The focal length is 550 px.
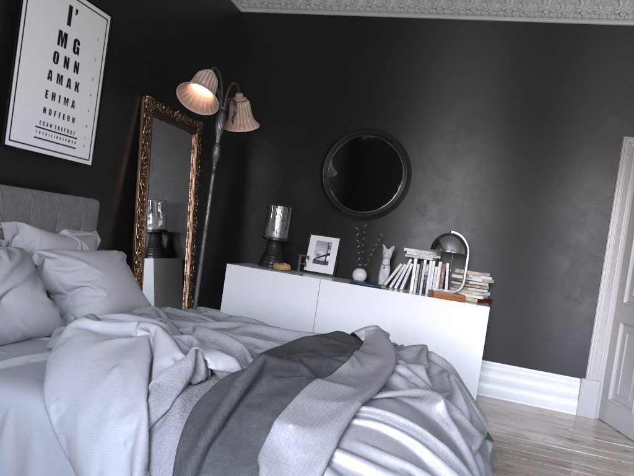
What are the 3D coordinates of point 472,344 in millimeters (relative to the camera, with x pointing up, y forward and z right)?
(-797, 4598, 1299)

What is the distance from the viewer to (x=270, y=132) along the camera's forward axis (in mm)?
5786

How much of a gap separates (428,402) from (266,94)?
4303 mm

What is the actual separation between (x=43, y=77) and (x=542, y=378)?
4678 mm

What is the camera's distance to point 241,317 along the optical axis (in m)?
3.33

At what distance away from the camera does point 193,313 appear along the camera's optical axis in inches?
126

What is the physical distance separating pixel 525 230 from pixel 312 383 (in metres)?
3.75

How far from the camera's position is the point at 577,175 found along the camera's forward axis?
501cm

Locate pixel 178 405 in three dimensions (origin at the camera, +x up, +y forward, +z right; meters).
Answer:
(-0.53, 1.85, -0.47)

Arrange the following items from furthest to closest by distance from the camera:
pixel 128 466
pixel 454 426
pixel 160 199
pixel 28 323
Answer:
1. pixel 160 199
2. pixel 28 323
3. pixel 454 426
4. pixel 128 466

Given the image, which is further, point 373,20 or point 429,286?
point 373,20

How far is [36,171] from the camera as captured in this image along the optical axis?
11.4 feet

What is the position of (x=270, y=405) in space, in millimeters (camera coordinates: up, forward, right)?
(-516, 1818, -155)

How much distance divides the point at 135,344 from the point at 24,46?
82.8 inches

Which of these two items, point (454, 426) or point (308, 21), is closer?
point (454, 426)

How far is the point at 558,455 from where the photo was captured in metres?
3.81

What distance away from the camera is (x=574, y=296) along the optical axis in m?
5.00

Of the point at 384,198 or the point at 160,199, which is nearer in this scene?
the point at 160,199

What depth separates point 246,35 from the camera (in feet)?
19.3

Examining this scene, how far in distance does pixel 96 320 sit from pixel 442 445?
4.87ft

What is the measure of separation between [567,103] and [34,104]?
173 inches

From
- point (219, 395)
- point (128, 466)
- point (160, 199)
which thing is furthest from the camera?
point (160, 199)

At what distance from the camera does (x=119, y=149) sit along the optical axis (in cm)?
425
